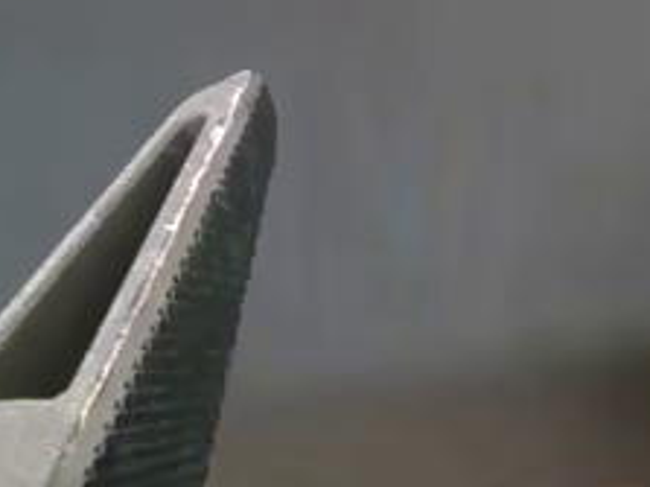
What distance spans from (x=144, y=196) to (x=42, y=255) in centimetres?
32.9

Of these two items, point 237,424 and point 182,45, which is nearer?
point 237,424

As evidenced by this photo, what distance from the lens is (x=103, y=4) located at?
0.490 metres

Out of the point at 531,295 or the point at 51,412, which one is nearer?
the point at 51,412

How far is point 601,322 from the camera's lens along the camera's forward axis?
35.1cm

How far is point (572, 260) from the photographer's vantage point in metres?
0.366

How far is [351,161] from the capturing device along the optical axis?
41.3cm

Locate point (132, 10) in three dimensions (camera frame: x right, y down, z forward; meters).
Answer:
(-0.090, -0.113, 0.483)

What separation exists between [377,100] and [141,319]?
1.111ft

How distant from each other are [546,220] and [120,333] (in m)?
0.303

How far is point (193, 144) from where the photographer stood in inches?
4.73

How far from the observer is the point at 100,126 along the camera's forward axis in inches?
17.81

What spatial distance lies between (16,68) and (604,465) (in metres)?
0.327

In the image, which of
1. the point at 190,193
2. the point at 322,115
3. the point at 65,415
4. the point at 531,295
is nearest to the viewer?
the point at 65,415

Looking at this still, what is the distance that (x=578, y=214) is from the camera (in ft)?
1.226

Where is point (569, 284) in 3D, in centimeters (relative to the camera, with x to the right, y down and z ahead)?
(9.6, 1.6, 36.1)

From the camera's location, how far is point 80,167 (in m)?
0.444

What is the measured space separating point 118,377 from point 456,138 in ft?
1.077

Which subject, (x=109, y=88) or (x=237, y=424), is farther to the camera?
(x=109, y=88)

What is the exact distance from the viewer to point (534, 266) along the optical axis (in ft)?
1.209

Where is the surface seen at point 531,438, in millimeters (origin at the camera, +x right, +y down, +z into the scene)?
(79, 74, 352)

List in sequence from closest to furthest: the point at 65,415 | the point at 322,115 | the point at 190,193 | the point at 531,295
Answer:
the point at 65,415, the point at 190,193, the point at 531,295, the point at 322,115

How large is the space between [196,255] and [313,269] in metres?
0.286
